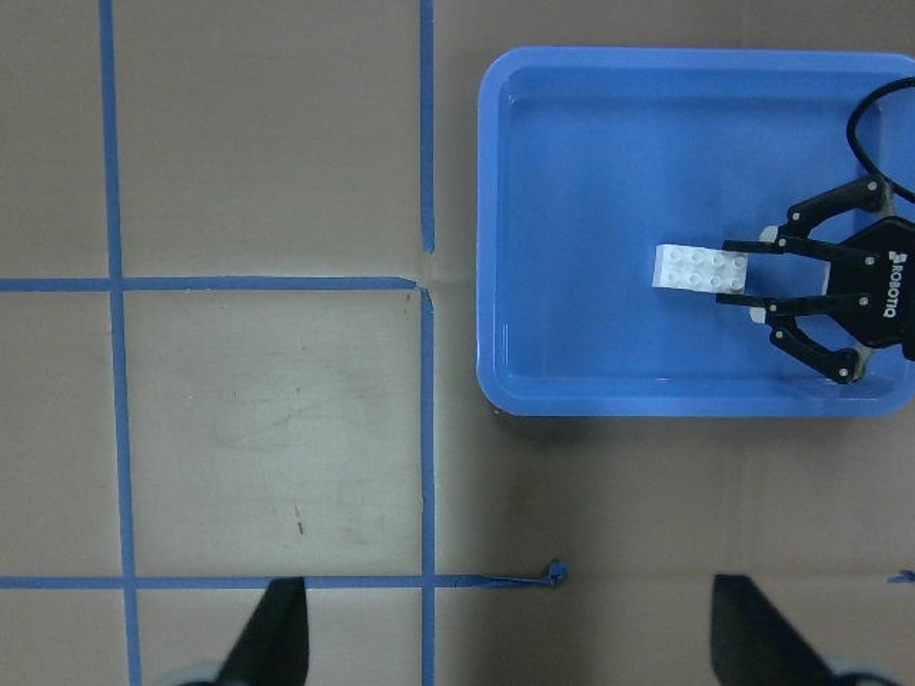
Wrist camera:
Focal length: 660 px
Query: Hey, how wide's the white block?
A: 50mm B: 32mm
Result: B
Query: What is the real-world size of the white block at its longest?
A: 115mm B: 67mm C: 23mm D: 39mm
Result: B
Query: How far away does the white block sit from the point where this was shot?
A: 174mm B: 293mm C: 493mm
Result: C
